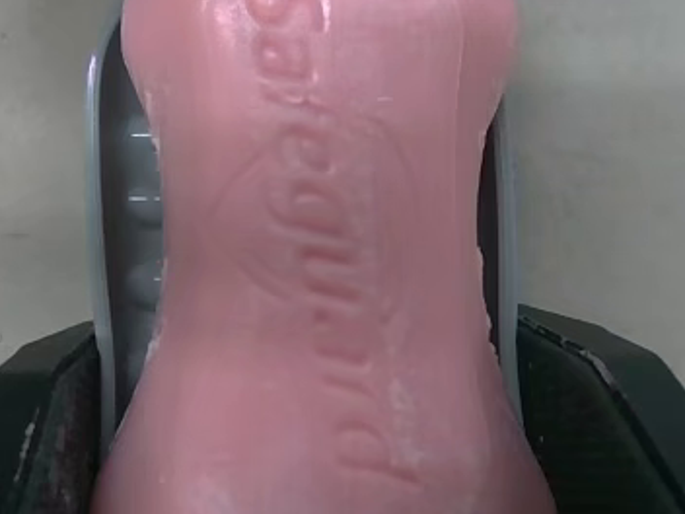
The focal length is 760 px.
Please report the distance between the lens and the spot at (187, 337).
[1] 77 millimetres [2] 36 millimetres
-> [1] 77 millimetres
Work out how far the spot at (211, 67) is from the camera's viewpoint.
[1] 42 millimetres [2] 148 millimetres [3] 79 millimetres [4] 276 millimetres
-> [3] 79 millimetres
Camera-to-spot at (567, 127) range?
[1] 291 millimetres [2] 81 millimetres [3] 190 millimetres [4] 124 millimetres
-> [4] 124 millimetres
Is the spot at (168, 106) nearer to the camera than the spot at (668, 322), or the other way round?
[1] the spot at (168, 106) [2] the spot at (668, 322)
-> [1] the spot at (168, 106)
